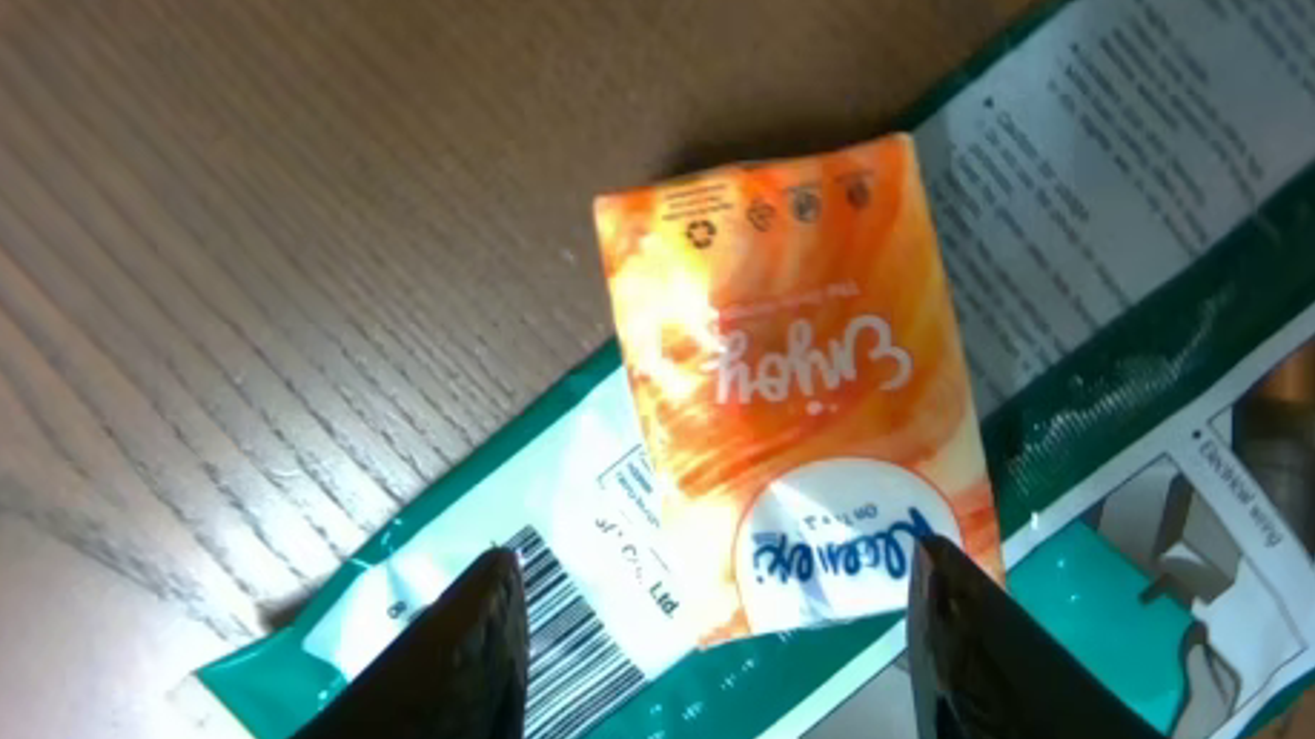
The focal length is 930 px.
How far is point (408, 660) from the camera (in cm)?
6.9
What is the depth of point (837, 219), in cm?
14.8
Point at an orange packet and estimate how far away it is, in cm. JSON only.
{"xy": [774, 264], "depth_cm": 14.8}
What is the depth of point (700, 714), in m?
0.172
